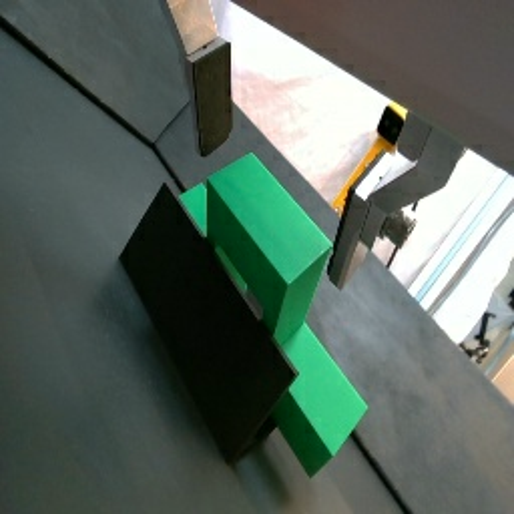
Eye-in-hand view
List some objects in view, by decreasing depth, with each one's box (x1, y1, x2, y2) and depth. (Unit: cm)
- yellow tool: [331, 102, 408, 215], 52.4 cm
- green block: [179, 183, 207, 237], 22.9 cm
- green block: [273, 325, 367, 476], 16.7 cm
- black rectangular board: [120, 185, 295, 462], 16.3 cm
- green block: [207, 155, 331, 343], 14.6 cm

